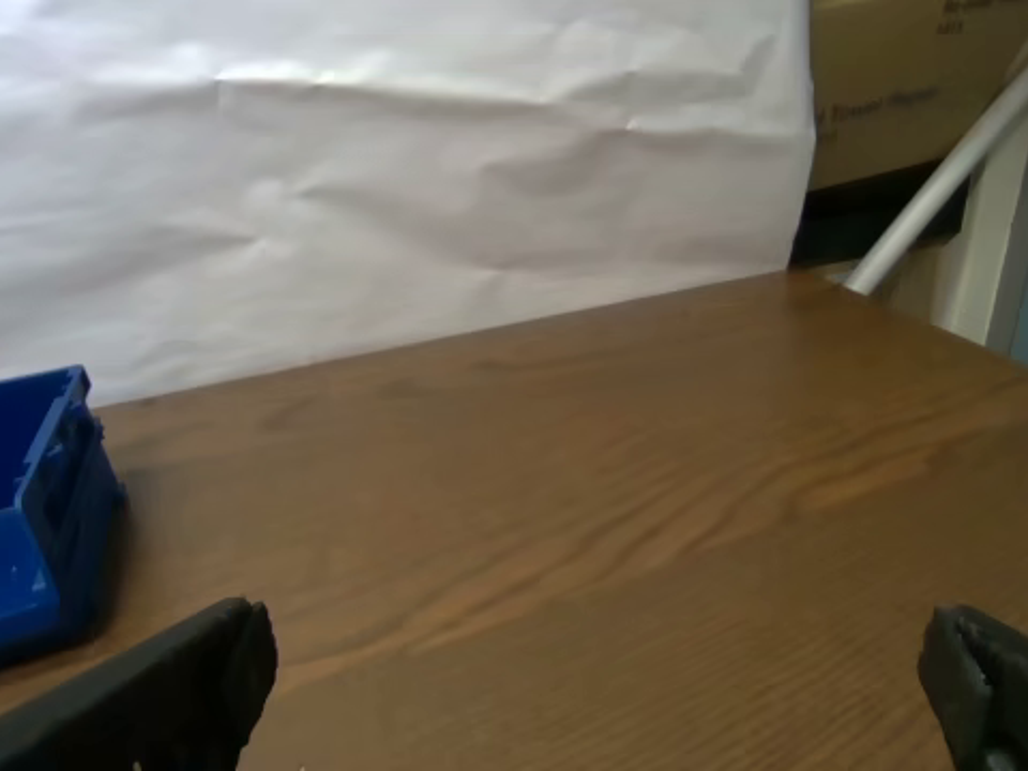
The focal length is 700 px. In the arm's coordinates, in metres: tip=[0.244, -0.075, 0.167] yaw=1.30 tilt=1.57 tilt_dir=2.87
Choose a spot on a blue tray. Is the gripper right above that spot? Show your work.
Blue tray: pixel (31, 470)
Spot straight below the gripper: below the image
Offset right in the image ≈ -0.266 m
Offset up in the image ≈ 0.180 m
Image right, in the arm's axes = (cos(yaw), sin(yaw)) = (cos(1.30), sin(1.30)) = (0.267, 0.964)
Image up, in the arm's axes = (-sin(yaw), cos(yaw)) = (-0.964, 0.267)
Move = offset right · image right + offset up · image up = -0.266 · (0.267, 0.964) + 0.180 · (-0.964, 0.267) = (-0.245, -0.208) m
Goal = tip + move = (0.244, -0.075) + (-0.245, -0.208) = (-0.001, -0.283) m
Length of the move = √((-0.245)² + (-0.208)²) = 0.321 m
Lined up (within 0.02 m)? 0.321 ≥ 0.02, so no
